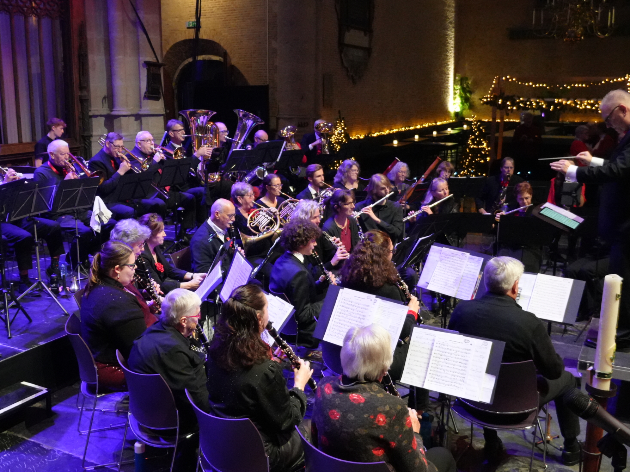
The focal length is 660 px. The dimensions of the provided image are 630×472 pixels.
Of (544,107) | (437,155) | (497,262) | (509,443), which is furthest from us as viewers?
(544,107)

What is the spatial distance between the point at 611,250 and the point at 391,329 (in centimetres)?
182

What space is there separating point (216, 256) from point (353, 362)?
3157 mm

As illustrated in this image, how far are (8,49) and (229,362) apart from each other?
7840 mm

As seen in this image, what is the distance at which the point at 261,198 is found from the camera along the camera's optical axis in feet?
23.8

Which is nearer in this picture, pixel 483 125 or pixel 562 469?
pixel 562 469

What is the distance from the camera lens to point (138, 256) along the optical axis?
5.01m

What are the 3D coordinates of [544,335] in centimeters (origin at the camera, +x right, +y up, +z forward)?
(131, -57, 382)

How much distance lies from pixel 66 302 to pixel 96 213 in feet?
3.12

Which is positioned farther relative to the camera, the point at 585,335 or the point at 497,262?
the point at 585,335

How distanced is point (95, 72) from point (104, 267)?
6.59m

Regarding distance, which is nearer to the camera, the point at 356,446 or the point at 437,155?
the point at 356,446

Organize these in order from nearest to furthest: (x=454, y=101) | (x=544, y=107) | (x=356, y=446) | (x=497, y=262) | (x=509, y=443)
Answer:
1. (x=356, y=446)
2. (x=497, y=262)
3. (x=509, y=443)
4. (x=544, y=107)
5. (x=454, y=101)

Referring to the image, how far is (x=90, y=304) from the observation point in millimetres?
4173

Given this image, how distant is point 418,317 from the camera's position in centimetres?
480

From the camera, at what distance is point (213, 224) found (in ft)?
19.7

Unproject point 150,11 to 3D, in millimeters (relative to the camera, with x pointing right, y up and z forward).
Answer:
(-2617, 3562, 10334)

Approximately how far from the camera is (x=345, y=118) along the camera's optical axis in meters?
15.5

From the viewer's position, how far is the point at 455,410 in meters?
4.03

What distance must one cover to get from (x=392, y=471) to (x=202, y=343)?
5.82ft

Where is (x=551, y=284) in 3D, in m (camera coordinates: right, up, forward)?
(1.66, -0.34, 4.70)

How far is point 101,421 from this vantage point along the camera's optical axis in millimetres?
4787

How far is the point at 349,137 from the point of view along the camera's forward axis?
45.8 ft
